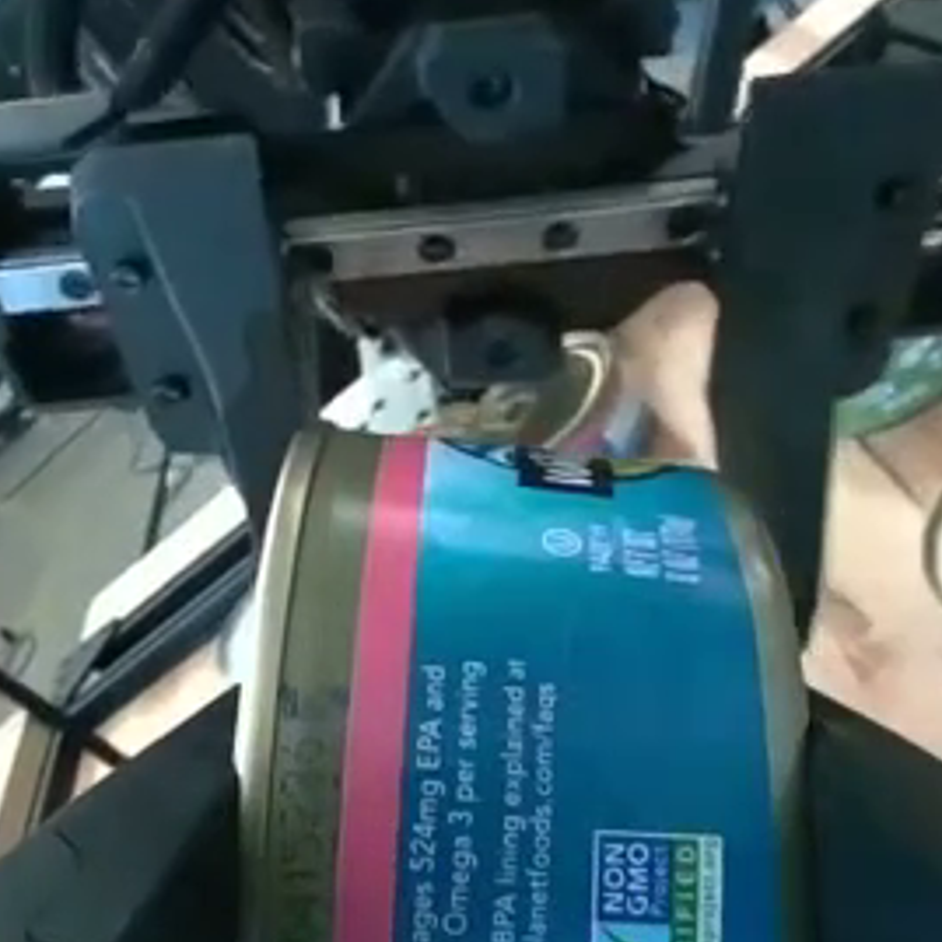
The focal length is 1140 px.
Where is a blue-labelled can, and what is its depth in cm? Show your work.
Position in the image: (523, 705)
Opposite edges: (243, 796), (793, 796)
Size in pixels = 793 - 243 = 550 px
Physical size ≈ 4.0 cm
Depth = focal length · physical size / size in pixels = 1140 · 4.0 / 550 = 8.3 cm
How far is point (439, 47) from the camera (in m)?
0.164
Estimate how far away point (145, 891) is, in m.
0.065
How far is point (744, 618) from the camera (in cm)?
9.0
